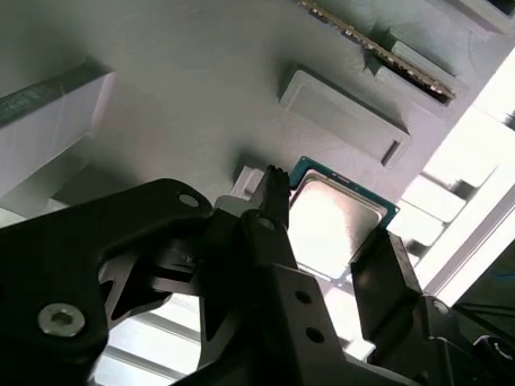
Input: Guess the length of the grey holder block located at (x=308, y=97).
Output: 5.7 centimeters
Input: How wide does the hand have to open to take the grey holder block located at (x=308, y=97)?
Output: 1.6 centimeters
Input: What is the depth value of the grey holder block located at (x=308, y=97)?
Output: 18.7 centimeters
